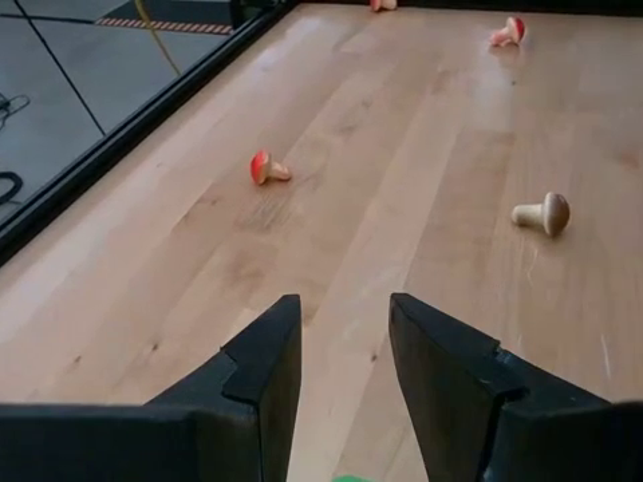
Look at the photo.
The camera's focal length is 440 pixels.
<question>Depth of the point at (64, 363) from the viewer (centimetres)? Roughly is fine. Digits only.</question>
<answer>27</answer>
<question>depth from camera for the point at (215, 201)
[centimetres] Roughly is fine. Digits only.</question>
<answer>37</answer>
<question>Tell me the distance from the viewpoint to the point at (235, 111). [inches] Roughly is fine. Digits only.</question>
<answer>18</answer>
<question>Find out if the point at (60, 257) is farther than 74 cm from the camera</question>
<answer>no</answer>
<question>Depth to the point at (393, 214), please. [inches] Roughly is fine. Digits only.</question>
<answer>13</answer>
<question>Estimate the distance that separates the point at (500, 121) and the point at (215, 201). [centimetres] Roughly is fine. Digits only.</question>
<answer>27</answer>
